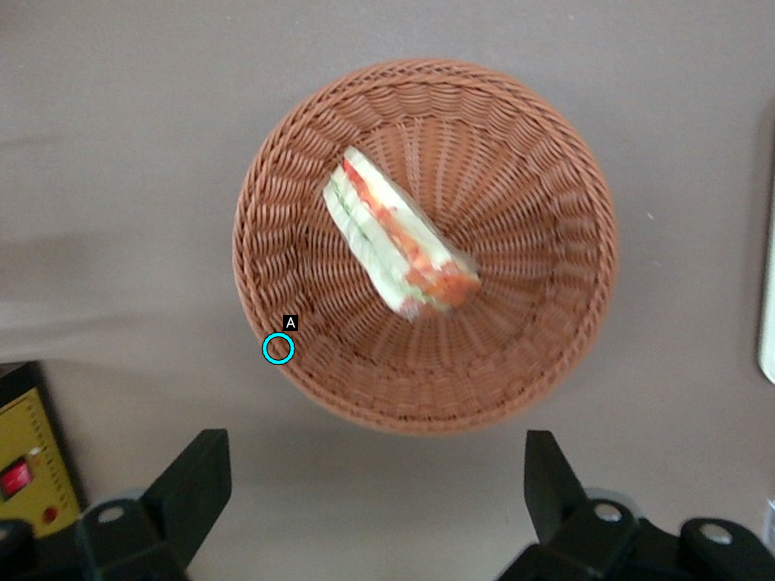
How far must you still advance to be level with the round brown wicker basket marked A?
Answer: around 23.8 cm
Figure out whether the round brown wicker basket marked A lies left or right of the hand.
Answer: left
